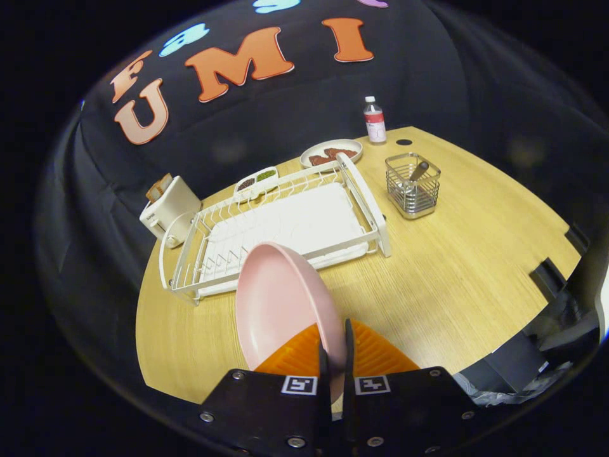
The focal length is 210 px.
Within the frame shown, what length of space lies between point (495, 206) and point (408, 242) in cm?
22.4

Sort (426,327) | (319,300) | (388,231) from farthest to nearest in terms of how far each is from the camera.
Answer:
(388,231)
(426,327)
(319,300)

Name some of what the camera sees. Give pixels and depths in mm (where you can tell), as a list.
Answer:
- pink plate (279, 298)
- small two-part dish (256, 182)
- white dish rack (285, 229): 419 mm
- white toaster (170, 206): 473 mm
- bottle (374, 120): 509 mm
- wire basket (412, 185)

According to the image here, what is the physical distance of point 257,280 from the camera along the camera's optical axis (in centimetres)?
23.5

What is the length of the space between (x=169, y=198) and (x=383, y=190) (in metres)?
0.54

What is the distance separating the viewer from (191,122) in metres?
0.57

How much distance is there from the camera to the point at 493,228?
25.0 centimetres

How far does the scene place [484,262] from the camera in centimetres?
21.9

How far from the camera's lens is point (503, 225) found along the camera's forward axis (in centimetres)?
24.6

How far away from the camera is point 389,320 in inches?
8.72

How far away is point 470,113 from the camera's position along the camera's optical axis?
0.56 meters

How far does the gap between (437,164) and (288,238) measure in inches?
16.83

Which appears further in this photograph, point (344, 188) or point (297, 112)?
point (297, 112)

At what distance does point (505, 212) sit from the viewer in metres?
0.26

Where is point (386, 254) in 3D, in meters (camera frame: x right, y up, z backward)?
(0.119, -0.043, -0.283)

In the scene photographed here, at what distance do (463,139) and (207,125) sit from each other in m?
1.09

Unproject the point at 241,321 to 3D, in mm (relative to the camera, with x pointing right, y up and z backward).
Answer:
(-83, -131, -228)

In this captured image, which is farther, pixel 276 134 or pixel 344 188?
pixel 276 134
